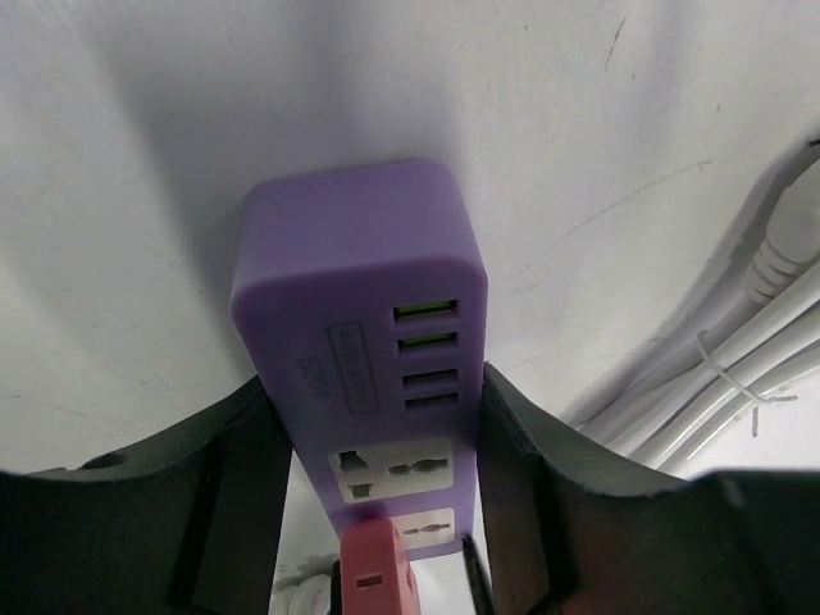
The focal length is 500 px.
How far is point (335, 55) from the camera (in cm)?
9.0
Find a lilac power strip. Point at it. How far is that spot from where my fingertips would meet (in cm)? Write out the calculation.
Where the fingertips would meet: pixel (388, 370), depth ≈ 14.9 cm
Lilac power strip: pixel (360, 297), depth ≈ 8.9 cm
Forward = object depth − fingertip depth = 8.9 − 14.9 = -6.0 cm
Right of the fingertips ≈ -0.2 cm
Down from the fingertips ≈ -2.0 cm
Distance = √(forward² + right² + down²) = √((-6.0)² + (-0.2)² + (-2.0)²) = 6.3 cm
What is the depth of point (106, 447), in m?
0.16
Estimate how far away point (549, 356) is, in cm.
17.3
